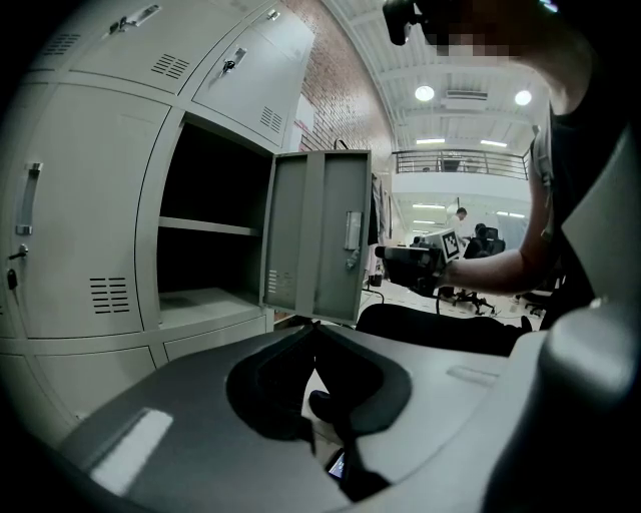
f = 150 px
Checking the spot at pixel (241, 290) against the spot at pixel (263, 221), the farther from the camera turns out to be the spot at pixel (241, 290).
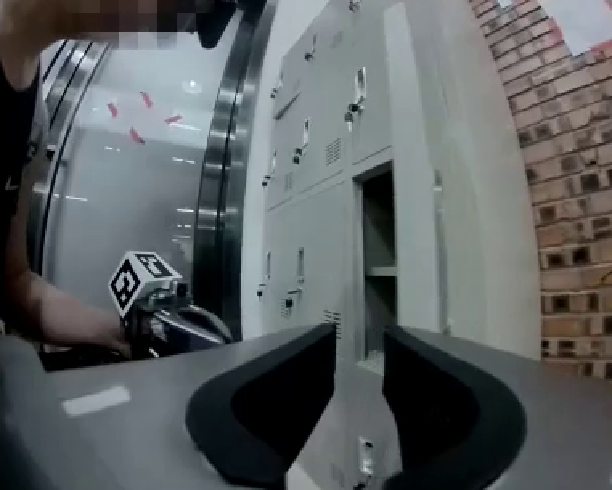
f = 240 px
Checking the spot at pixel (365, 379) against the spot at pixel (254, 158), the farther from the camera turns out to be the spot at pixel (254, 158).
